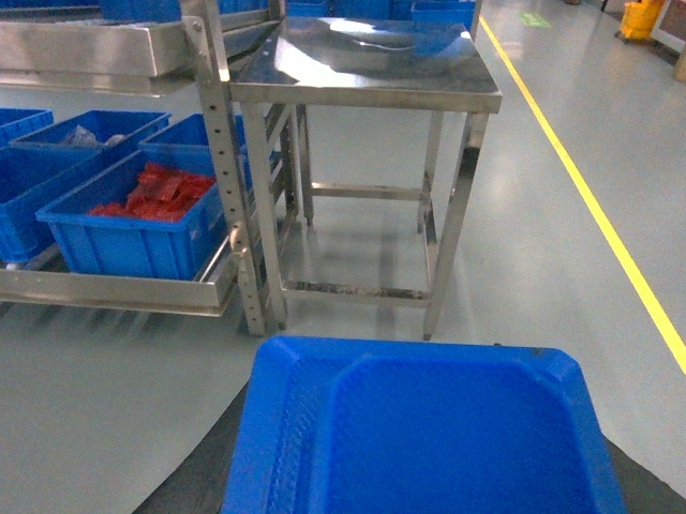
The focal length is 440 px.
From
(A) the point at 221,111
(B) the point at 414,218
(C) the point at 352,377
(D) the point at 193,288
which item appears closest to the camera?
(C) the point at 352,377

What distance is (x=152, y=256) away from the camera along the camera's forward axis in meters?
1.02

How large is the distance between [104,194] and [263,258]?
463mm

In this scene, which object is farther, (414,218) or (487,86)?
(414,218)

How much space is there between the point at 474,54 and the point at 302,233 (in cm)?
97.3

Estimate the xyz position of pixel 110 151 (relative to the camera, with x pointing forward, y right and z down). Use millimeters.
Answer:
(1363, -769, -369)

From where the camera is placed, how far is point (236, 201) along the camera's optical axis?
1.03m

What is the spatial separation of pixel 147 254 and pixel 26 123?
1088 mm

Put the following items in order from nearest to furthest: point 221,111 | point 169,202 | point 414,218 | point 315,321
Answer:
point 221,111, point 169,202, point 315,321, point 414,218

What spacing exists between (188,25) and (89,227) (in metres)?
0.51

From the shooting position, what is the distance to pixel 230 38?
3.008 ft

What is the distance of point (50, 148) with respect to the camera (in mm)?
1332

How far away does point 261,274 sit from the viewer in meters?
1.28

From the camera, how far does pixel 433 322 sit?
52.35 inches

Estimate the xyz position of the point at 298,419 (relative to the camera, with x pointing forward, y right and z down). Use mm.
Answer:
(83, -11, 29)

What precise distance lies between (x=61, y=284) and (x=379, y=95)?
0.89 meters

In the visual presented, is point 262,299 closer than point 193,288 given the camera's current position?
No

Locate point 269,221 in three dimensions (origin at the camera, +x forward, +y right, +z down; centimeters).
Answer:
(111.6, -21.6, -12.0)

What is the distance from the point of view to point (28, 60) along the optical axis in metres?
0.70

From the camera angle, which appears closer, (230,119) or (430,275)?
(230,119)

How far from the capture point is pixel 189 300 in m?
1.07

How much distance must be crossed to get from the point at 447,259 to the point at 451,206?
169mm

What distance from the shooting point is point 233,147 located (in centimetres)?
93.8
